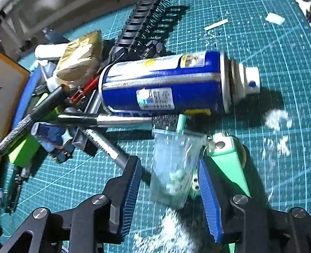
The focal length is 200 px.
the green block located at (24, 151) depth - 20cm
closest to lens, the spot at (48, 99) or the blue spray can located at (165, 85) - the blue spray can located at (165, 85)
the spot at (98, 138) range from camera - 16cm
